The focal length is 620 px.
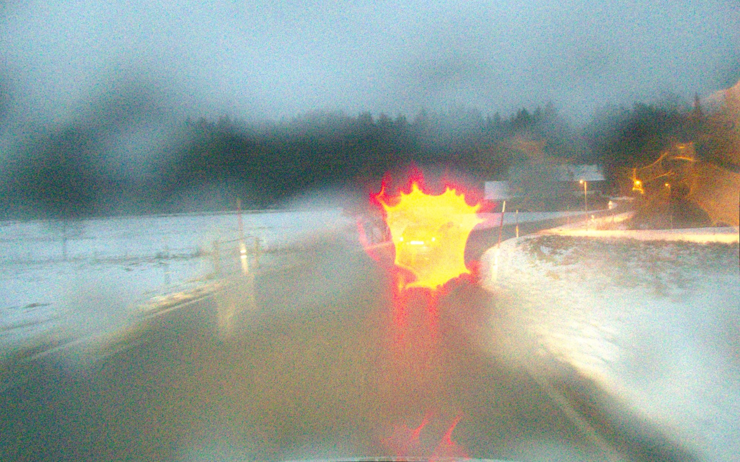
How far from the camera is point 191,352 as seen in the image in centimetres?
734

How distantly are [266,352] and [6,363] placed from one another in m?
2.85

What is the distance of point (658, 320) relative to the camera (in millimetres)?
10271

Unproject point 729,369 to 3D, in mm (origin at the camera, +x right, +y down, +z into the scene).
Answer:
(4011, 1539, 7070)

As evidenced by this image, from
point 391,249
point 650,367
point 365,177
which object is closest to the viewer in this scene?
point 650,367

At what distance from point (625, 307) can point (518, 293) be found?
3069 millimetres

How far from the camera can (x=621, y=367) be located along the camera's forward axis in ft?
24.3

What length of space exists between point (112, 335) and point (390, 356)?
13.4 ft

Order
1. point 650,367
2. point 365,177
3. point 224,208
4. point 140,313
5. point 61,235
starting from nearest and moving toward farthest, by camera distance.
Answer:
point 650,367
point 140,313
point 224,208
point 365,177
point 61,235

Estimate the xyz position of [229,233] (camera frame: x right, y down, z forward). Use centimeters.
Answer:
(-443, 20, 1877)

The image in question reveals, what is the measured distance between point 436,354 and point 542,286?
30.9ft

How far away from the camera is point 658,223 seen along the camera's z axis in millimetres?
71846

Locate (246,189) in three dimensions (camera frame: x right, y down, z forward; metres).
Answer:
(-3.91, -1.10, 18.82)

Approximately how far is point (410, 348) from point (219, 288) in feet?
26.8

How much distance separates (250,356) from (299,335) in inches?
65.7

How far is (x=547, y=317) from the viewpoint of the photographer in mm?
10789

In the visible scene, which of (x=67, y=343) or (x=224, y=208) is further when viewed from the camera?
(x=224, y=208)

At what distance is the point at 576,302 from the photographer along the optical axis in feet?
43.7

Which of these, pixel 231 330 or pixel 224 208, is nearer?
pixel 231 330

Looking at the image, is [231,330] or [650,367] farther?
[231,330]

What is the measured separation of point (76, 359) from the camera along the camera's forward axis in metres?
6.95

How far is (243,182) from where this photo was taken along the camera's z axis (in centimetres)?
1857

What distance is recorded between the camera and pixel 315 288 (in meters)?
15.4
